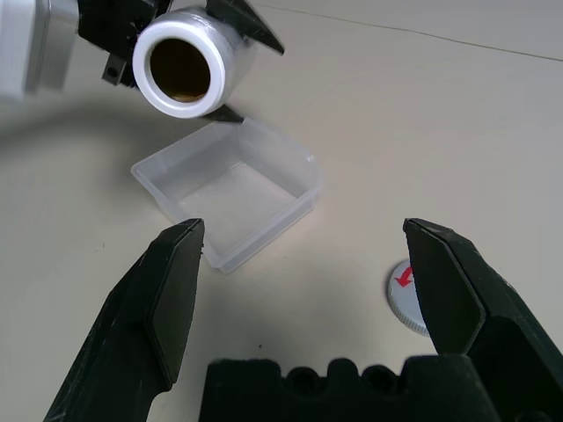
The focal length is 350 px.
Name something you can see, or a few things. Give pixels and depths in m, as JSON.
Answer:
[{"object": "bottle", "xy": [179, 64], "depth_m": 0.195}, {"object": "round grey cap", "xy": [405, 299], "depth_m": 0.193}, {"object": "box", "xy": [234, 189], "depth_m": 0.286}]

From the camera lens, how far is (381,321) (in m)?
0.19

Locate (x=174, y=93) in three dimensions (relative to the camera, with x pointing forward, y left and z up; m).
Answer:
(0.194, 0.057, 0.066)

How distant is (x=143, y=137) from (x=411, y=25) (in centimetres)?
35.2

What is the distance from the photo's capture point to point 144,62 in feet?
0.58

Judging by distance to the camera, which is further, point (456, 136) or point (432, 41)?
point (432, 41)

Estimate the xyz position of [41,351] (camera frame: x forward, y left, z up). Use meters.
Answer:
(0.209, 0.143, -0.086)

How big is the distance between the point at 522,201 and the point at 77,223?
1.093 ft

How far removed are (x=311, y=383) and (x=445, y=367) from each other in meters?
0.02

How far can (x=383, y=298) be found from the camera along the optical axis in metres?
0.20

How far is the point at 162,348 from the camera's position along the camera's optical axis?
0.08 m

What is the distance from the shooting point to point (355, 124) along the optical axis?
0.31 metres

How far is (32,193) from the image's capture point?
1.051 ft

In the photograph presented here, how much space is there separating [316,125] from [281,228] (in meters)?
0.12

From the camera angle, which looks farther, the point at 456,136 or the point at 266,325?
the point at 456,136

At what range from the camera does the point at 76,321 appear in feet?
0.72

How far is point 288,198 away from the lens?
0.27 metres

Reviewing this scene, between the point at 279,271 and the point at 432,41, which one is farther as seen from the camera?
the point at 432,41
